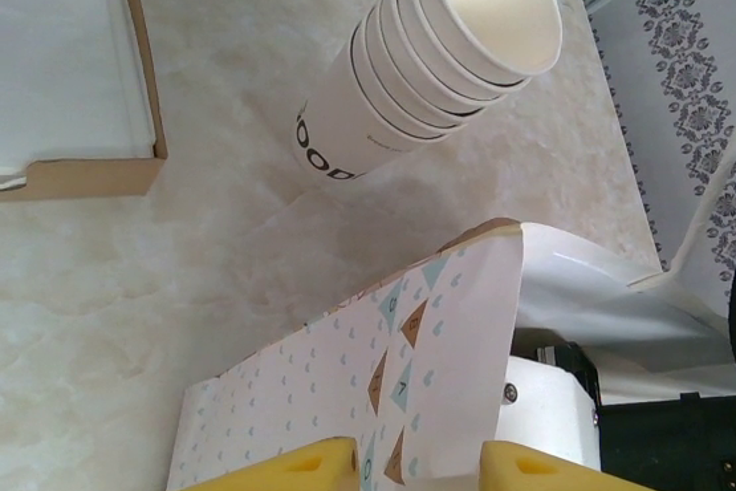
Query: How distant is the brown cardboard box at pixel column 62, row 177 from the gripper fingertips? (in mm) Tell me briefly.
Result: 261mm away.
